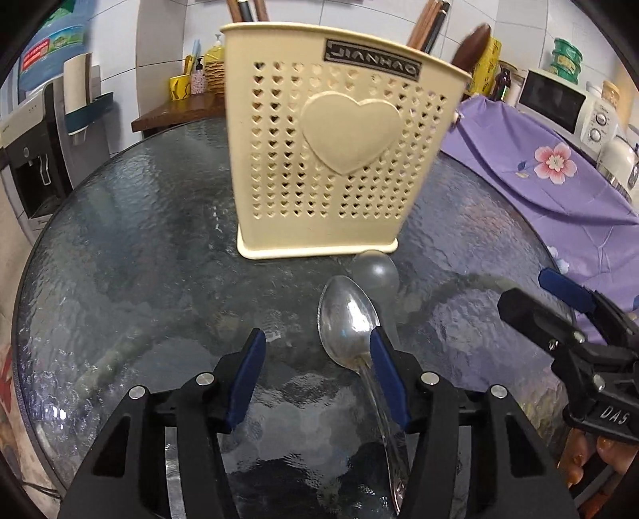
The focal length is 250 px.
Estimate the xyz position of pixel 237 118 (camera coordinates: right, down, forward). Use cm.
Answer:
(-4.1, -7.5, 10.1)

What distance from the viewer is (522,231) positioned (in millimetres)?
298

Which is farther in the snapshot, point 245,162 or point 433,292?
point 433,292

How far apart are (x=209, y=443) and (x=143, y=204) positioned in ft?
0.868

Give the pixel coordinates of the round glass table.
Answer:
(120,248)

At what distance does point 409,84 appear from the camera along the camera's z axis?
0.316 feet

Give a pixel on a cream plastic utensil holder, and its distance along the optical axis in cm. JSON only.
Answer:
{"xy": [335, 160], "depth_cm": 13.0}

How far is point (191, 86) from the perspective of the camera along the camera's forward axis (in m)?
0.671

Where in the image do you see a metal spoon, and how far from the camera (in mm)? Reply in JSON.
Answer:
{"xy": [351, 323], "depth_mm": 133}

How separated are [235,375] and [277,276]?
10.2 centimetres

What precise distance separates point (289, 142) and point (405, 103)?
2.69 inches

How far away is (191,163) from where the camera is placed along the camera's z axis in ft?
0.923

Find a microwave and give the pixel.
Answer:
(559, 104)

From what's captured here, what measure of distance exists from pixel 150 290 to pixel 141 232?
77 millimetres

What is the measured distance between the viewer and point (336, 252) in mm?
190

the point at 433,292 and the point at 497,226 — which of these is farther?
the point at 497,226

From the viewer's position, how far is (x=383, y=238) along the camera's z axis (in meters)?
0.194

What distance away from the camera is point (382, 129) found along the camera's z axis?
4.65 inches

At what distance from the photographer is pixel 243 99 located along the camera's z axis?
0.305ft

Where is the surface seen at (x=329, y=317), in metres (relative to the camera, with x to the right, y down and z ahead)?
(0.006, 0.028, 0.138)

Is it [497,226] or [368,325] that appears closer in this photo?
[368,325]
